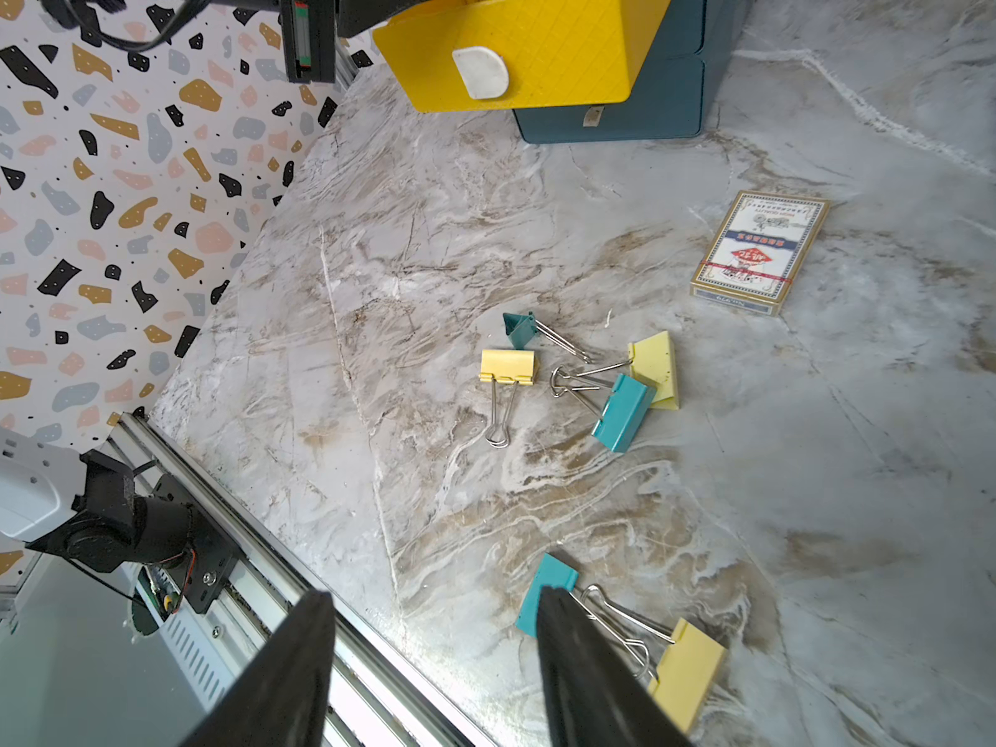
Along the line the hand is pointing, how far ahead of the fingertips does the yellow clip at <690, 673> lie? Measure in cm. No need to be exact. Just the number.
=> 8
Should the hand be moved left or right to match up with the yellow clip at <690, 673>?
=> right
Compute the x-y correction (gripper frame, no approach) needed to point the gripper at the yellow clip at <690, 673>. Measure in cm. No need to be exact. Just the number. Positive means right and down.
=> (14, 16)
